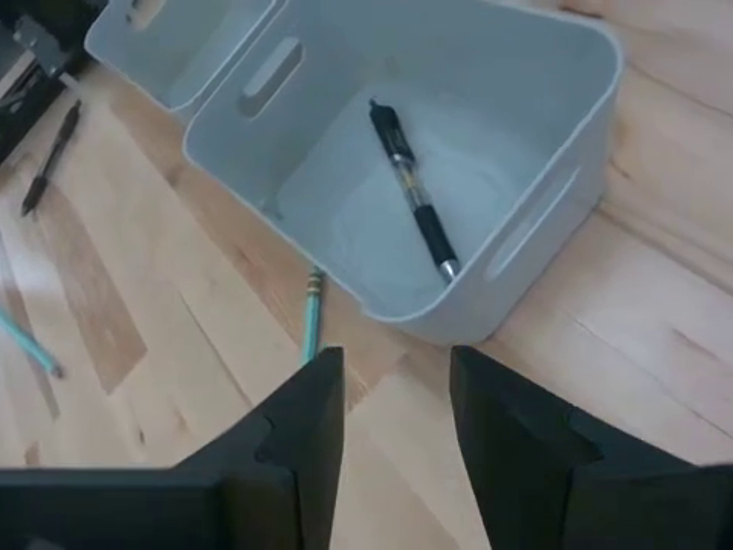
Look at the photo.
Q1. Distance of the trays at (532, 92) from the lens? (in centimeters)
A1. 24.5

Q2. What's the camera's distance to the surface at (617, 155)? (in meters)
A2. 0.250

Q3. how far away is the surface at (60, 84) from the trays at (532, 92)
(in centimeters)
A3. 55.9

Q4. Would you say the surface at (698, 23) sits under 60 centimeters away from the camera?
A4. yes

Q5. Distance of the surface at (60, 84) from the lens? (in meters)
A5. 0.564

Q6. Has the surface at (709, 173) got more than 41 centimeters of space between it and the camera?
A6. no

